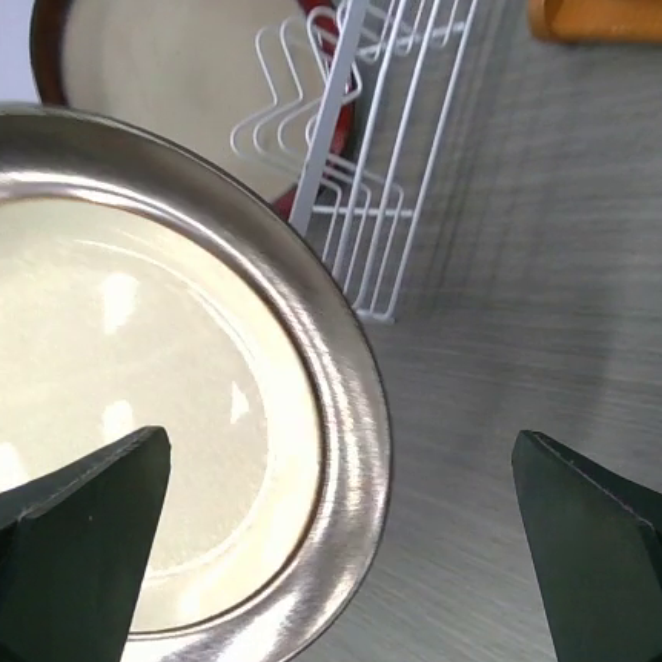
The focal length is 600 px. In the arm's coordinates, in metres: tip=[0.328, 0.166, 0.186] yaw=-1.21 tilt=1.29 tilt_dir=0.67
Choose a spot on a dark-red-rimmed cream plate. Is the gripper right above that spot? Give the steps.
Dark-red-rimmed cream plate: pixel (171, 68)
Where the gripper would land: (623, 484)
Gap right in the picture ≈ -0.190 m
Gap up in the picture ≈ 0.259 m
Picture right, in the arm's axes = (cos(yaw), sin(yaw)) = (cos(-1.21), sin(-1.21)) = (0.353, -0.936)
Picture up, in the arm's axes = (-sin(yaw), cos(yaw)) = (0.936, 0.353)
Move = gap right × picture right + gap up × picture up = -0.190 × (0.353, -0.936) + 0.259 × (0.936, 0.353) = (0.175, 0.269) m
Target = tip + move = (0.328, 0.166) + (0.175, 0.269) = (0.503, 0.435) m
Distance to move = √(0.175² + 0.269²) = 0.321 m
Lined up (within 0.02 m)? 0.321 ≥ 0.02, so no
